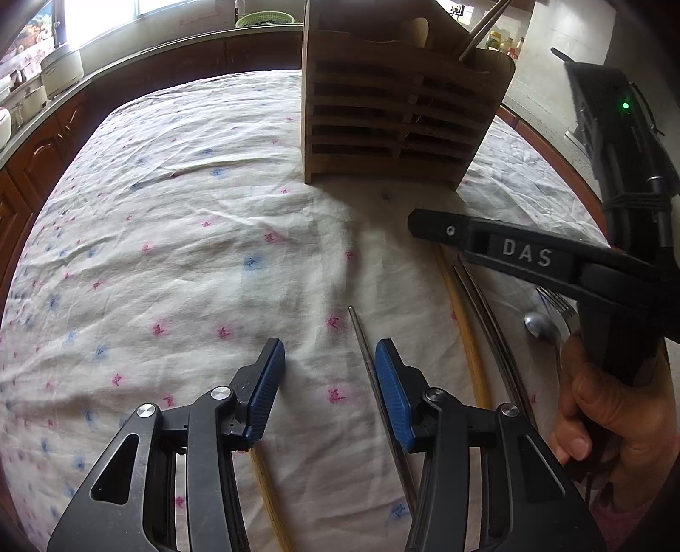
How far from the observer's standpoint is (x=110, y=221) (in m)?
0.156

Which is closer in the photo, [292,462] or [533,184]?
[292,462]

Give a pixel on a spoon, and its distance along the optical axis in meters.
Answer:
[542,325], 0.140 meters

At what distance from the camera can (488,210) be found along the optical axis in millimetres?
203

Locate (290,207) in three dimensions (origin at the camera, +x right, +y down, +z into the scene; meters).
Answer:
(-0.025, -0.049, 0.174)

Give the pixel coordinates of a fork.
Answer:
[557, 302]

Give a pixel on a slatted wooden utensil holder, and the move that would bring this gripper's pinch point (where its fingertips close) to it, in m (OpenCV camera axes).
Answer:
[395, 111], offset (0.046, -0.147, 0.015)

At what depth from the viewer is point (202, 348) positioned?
0.391 feet

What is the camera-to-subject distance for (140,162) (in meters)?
0.197

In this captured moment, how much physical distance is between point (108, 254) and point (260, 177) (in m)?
0.133

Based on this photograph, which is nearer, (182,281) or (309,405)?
(309,405)

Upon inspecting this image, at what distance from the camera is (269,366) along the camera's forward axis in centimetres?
10.0

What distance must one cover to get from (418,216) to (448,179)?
3.29 inches

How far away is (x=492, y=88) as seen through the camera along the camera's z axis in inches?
4.80

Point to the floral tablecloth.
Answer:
[191, 238]

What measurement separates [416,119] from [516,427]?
0.185m

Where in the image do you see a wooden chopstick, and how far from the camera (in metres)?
(463, 323), 0.139 metres

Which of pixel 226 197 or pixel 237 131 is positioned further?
pixel 237 131

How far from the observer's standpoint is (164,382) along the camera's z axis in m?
0.107

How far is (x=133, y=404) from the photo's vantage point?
9.7cm

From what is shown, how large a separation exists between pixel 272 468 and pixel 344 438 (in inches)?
1.43

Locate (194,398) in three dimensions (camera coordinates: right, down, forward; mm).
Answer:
(-64, 58, 106)

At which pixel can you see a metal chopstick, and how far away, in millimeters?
(366, 353), 128 millimeters
